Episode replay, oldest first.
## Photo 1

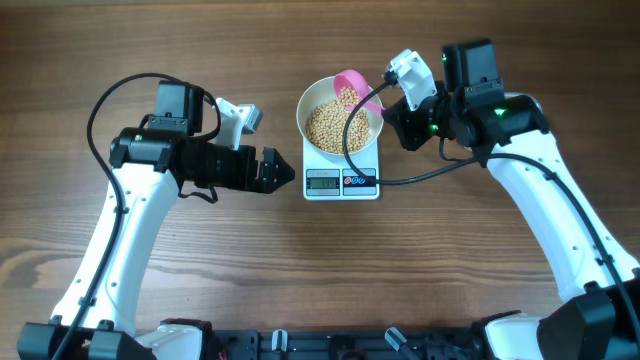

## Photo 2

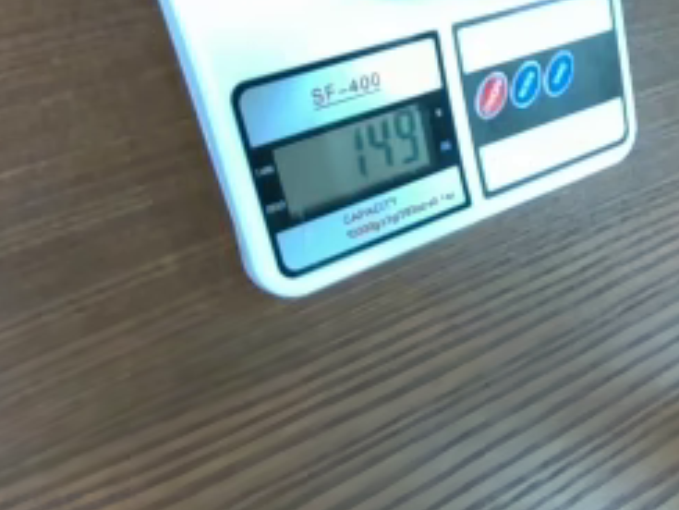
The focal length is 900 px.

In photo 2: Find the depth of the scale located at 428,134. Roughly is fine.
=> about 27 cm
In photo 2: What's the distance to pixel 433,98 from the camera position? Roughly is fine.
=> about 27 cm
